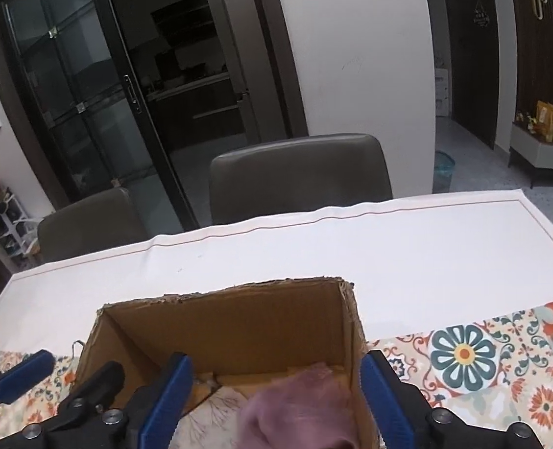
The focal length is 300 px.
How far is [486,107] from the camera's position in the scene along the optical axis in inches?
86.96

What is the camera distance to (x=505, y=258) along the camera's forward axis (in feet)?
1.273

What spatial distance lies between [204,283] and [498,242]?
51.3 centimetres

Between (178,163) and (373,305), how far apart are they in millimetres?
3121

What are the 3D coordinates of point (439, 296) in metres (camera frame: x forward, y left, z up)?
(0.365, -0.226, -0.091)

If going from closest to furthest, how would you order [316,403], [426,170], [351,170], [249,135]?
[316,403] < [351,170] < [426,170] < [249,135]

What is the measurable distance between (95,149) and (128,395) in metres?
1.654

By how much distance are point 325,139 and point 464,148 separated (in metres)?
2.465

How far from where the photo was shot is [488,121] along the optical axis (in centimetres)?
224.4

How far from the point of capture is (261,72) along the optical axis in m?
1.326

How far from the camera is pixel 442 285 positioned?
37.9 centimetres

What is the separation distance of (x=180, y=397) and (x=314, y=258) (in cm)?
39.8

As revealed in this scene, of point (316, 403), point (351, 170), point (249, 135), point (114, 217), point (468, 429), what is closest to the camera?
point (468, 429)

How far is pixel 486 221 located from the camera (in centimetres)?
46.9

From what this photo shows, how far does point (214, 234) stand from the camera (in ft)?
1.943

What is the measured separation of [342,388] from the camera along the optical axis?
0.920 ft

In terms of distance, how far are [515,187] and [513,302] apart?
2.088m

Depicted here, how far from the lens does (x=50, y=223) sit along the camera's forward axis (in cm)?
66.9

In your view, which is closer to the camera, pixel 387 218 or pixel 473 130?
pixel 387 218

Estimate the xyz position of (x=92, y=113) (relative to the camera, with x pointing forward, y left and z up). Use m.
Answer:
(1.357, 0.985, 0.653)

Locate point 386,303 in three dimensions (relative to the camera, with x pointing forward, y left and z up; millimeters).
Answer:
(377, -149, -103)

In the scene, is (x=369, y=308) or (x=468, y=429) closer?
(x=468, y=429)

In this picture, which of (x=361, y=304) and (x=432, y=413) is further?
(x=361, y=304)
